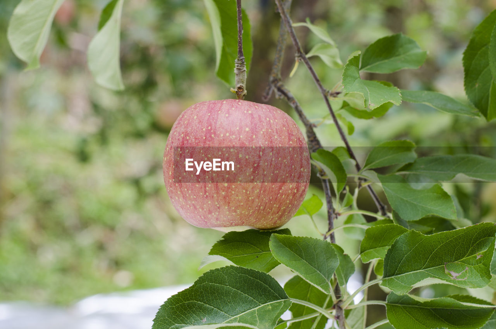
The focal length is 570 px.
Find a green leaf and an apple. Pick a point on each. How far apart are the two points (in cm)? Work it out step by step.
Green leaf: pixel (248, 248), depth ≈ 34.9 cm
Apple: pixel (236, 165), depth ≈ 32.8 cm
Offset in the image plane ≈ 5.1 cm
Depth offset = 34.9 - 32.8 = 2.1 cm
Straight-line distance = √(offset in the image plane² + depth offset²) = √(5.1² + 2.1²) = 5.5 cm
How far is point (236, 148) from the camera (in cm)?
32.8
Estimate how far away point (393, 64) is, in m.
0.413
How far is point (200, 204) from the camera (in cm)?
33.7
